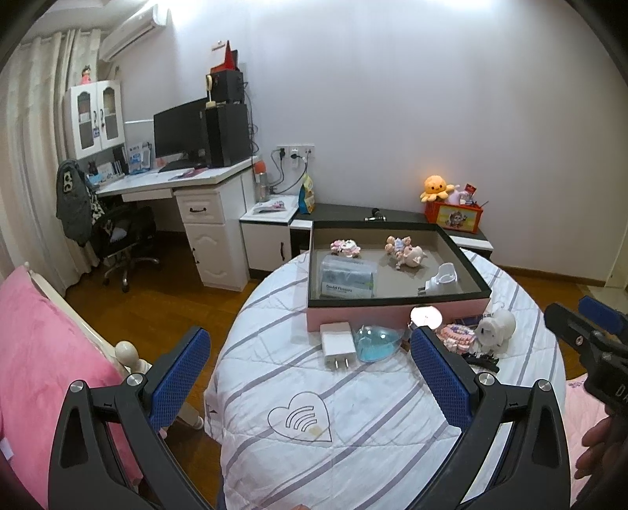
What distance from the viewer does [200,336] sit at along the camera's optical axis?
0.096 meters

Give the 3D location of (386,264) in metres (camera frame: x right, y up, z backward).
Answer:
(0.148, -0.013, -0.444)

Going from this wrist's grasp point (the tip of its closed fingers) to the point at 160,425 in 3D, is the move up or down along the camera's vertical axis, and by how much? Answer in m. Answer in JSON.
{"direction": "down", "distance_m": 0.022}

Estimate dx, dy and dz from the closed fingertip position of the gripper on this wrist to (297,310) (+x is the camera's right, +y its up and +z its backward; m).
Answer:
(-0.016, -0.044, -0.224)

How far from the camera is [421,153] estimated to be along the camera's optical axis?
4.086 ft

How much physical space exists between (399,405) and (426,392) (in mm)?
39

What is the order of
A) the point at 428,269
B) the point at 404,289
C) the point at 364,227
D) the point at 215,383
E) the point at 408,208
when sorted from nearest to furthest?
the point at 215,383
the point at 404,289
the point at 428,269
the point at 364,227
the point at 408,208

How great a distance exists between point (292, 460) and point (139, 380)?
19.8cm

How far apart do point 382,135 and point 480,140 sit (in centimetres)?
64.4

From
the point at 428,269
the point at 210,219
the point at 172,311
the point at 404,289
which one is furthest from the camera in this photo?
the point at 172,311

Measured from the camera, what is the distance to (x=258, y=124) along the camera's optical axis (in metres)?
1.369

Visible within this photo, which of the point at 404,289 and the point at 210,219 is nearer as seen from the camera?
the point at 404,289

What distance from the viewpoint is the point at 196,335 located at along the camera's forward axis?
0.306 ft

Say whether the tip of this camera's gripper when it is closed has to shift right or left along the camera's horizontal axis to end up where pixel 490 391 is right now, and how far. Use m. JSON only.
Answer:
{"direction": "right", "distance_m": 0.060}

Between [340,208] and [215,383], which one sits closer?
[215,383]

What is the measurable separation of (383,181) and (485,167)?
71.4 cm

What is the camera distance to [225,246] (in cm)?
128.3

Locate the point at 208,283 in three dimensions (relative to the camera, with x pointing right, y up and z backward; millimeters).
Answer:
(-650, -166, -1481)

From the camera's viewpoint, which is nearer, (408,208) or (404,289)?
(404,289)

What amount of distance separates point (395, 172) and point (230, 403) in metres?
1.455

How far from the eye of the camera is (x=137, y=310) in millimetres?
1287

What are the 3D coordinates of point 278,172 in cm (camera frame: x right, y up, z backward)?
(-19.3, 56.0, -151.7)

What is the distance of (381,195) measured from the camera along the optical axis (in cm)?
145.3

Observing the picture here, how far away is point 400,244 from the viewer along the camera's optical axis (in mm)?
436

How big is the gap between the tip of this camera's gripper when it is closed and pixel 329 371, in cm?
17.1

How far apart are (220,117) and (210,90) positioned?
0.642 feet

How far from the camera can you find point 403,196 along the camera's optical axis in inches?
55.79
